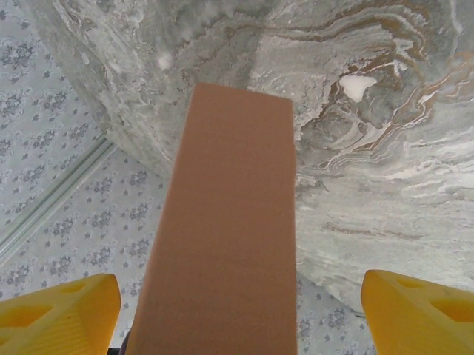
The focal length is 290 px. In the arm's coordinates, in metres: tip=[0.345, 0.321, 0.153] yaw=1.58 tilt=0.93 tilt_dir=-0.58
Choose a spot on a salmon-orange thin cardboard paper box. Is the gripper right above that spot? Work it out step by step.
Salmon-orange thin cardboard paper box: pixel (218, 295)
Spot straight below the gripper: (407, 42)
Error right in the image: about -0.003 m
Error up in the image: about 0.021 m (measured in the arm's xy plane; from this camera angle, the point appears below the landing spot)
Image right, in the arm's axes = (cos(yaw), sin(yaw)) = (cos(1.58), sin(1.58)) = (-0.009, 1.000)
Image up, in the arm's axes = (-sin(yaw), cos(yaw)) = (-1.000, -0.009)
Move = error right * image right + error up * image up = -0.003 * (-0.009, 1.000) + 0.021 * (-1.000, -0.009) = (-0.021, -0.003) m
New position = tip + move = (0.345, 0.321) + (-0.021, -0.003) = (0.324, 0.318) m
Distance to move = sqrt((-0.021)^2 + (-0.003)^2) = 0.021 m
Lined up (within 0.02 m)? 0.021 >= 0.02, so no
